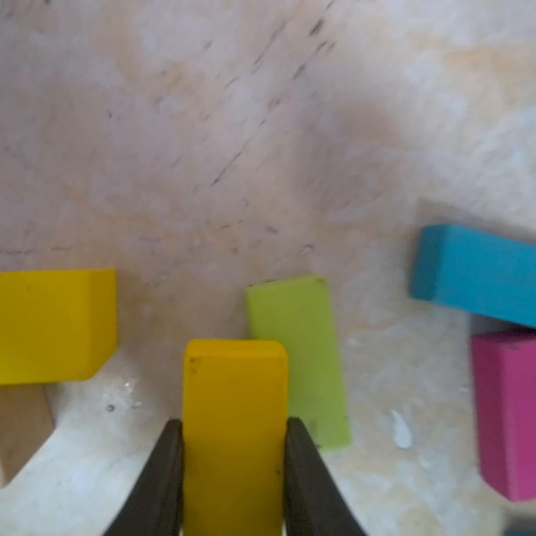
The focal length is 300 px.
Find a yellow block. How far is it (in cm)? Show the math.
Location: (234, 374)
Opposite edges: (183, 438), (284, 438)
Size in pixels = 284 - 183 = 101 px
Actual size ≈ 2.7 cm
Distance from the camera = focal length · actual size / size in pixels = 300 · 2.7 / 101 = 8.0 cm
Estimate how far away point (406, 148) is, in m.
0.126
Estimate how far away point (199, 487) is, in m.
0.083
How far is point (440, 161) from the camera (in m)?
0.128
